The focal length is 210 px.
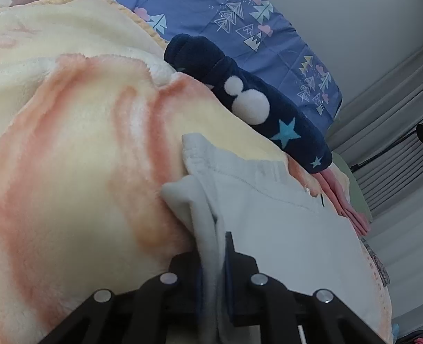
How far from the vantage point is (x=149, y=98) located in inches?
6.36

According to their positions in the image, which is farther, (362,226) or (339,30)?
(339,30)

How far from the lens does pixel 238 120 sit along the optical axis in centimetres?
29.3

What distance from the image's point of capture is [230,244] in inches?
4.17

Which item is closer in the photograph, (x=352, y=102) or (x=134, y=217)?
(x=134, y=217)

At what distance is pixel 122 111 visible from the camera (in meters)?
0.13

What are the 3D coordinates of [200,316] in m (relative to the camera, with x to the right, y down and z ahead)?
(-0.004, 0.055, 0.068)

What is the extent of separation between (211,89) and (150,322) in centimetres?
30.2

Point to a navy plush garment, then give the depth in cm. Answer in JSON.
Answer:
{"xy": [245, 102], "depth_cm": 31.6}

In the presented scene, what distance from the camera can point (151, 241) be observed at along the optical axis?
9.5 centimetres

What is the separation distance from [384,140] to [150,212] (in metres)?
1.66

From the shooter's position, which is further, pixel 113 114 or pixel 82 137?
pixel 113 114

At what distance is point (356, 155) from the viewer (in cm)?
129.0

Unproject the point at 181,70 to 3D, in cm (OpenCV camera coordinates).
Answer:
(-4.3, -14.8, 28.1)

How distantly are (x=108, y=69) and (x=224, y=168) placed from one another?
0.13m

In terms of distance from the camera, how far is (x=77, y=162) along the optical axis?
0.283 feet

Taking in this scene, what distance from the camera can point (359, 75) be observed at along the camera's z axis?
4.078ft

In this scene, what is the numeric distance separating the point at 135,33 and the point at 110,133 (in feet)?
1.13
